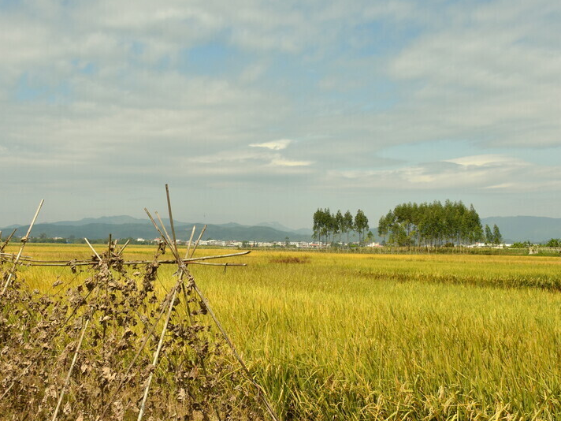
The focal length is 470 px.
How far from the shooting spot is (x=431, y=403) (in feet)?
17.4

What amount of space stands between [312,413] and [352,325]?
248 centimetres

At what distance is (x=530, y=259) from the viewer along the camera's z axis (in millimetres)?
60838

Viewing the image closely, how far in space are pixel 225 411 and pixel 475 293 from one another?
45.9 ft

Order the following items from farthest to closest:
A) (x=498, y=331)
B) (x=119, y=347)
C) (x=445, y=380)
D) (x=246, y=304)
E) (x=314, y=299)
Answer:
(x=314, y=299), (x=246, y=304), (x=498, y=331), (x=445, y=380), (x=119, y=347)

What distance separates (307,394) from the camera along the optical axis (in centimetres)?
617

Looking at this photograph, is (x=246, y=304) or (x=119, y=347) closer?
(x=119, y=347)

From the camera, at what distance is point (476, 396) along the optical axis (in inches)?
215

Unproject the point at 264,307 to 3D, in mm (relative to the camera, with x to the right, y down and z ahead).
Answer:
(-348, 1975, 9672)

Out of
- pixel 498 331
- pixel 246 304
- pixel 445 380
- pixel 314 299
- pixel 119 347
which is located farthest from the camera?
pixel 314 299

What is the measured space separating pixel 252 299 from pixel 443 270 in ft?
83.5

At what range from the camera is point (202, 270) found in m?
25.8

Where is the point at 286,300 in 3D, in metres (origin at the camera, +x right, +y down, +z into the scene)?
(0.12, 2.13, 11.21)

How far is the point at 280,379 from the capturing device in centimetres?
631

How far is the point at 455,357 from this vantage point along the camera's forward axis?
6.52m

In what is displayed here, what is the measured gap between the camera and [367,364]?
6.19 m

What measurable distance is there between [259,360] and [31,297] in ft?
11.3

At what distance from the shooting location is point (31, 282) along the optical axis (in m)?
15.0

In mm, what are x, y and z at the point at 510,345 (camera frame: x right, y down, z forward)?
(3265, 1936, 7143)

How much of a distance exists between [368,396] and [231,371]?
63.3 inches

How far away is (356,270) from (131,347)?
92.2 feet

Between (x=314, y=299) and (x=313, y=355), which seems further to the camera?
(x=314, y=299)
